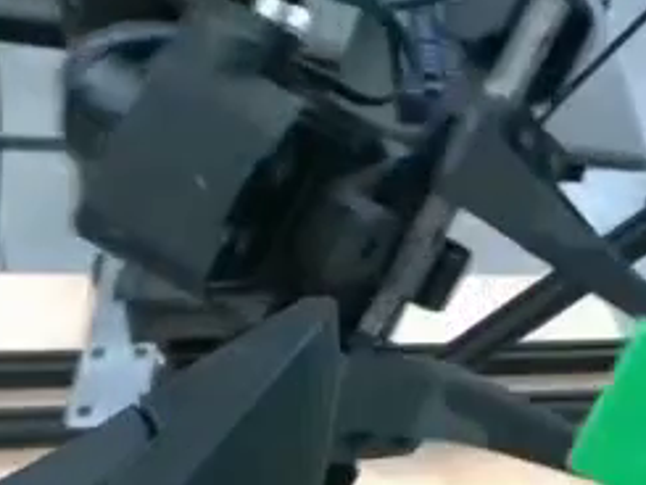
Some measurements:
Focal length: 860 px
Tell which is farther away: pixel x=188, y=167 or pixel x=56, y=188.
pixel x=56, y=188
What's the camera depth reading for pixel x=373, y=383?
215 mm
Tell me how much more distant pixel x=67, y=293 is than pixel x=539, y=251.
539 mm
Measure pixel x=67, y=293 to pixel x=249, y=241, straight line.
561 mm
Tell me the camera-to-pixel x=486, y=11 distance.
212 mm
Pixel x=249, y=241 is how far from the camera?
219 mm
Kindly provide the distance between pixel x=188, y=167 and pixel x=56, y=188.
2245 mm
